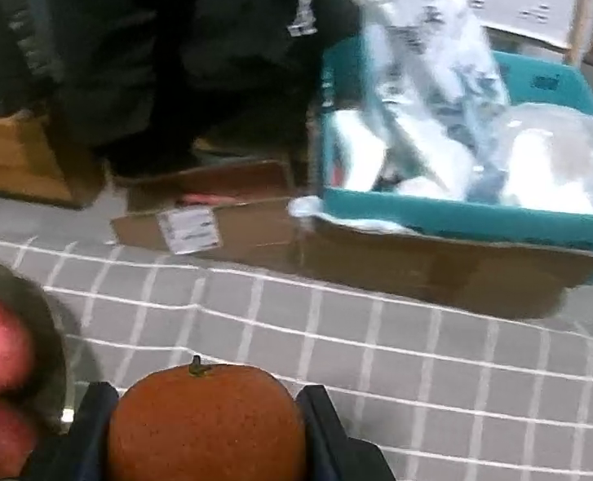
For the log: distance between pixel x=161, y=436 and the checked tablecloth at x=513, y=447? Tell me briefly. About 287 mm apart.
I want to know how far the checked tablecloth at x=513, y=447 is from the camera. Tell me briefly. Close to 292 mm.
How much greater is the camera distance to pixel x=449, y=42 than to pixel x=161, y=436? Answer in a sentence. Depth difference is 431 mm.
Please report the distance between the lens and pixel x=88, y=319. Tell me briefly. Roughly 333 mm.
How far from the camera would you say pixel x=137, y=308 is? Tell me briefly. Estimated at 336 mm.
